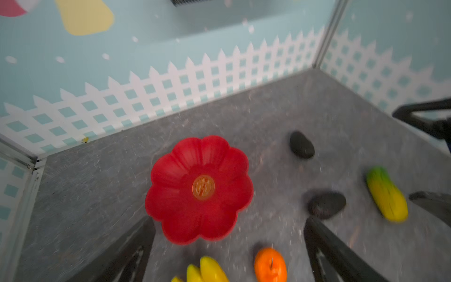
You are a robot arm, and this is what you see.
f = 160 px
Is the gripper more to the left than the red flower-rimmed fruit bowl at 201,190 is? nope
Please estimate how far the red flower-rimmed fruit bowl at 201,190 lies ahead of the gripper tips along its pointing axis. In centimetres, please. About 24.7cm along the axis.
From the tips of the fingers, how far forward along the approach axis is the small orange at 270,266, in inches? 3.7in or so.
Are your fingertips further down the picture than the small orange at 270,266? Nope.
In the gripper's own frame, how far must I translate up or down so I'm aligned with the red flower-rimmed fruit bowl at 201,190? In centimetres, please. It's 21.4cm down in the gripper's frame.
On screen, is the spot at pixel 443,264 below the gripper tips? Yep.
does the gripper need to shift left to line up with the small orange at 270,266 nope
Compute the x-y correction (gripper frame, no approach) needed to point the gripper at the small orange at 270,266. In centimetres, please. The gripper should go 7.8cm right and 23.8cm down.
